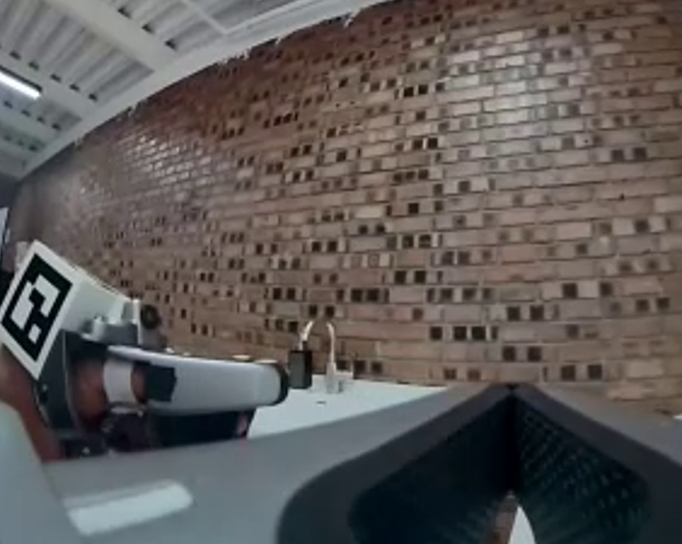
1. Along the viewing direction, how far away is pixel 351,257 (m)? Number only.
1.40
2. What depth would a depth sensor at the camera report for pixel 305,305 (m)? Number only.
1.50
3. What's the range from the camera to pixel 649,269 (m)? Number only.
0.78
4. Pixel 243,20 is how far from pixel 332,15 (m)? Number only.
1.00
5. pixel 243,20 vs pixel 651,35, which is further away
pixel 243,20
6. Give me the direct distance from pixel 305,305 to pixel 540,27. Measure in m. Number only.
1.40
